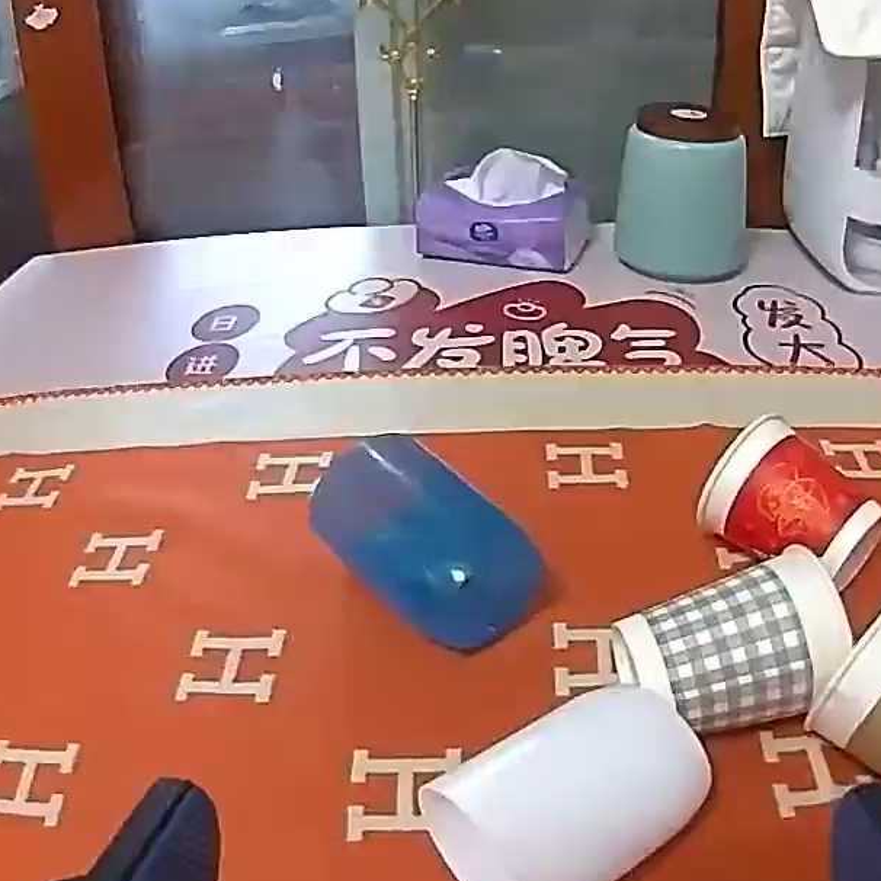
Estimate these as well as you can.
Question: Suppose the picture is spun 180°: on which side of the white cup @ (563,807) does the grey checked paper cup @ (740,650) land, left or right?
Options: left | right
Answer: left

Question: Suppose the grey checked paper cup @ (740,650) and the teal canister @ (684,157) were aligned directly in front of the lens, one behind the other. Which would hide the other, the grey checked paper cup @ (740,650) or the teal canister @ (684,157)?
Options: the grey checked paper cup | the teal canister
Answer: the grey checked paper cup

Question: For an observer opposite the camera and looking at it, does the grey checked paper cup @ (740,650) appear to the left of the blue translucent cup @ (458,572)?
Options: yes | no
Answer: yes

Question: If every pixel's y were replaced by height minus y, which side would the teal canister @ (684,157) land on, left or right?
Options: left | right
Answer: right

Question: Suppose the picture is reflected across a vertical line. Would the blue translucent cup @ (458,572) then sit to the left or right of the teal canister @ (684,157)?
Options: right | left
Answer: right

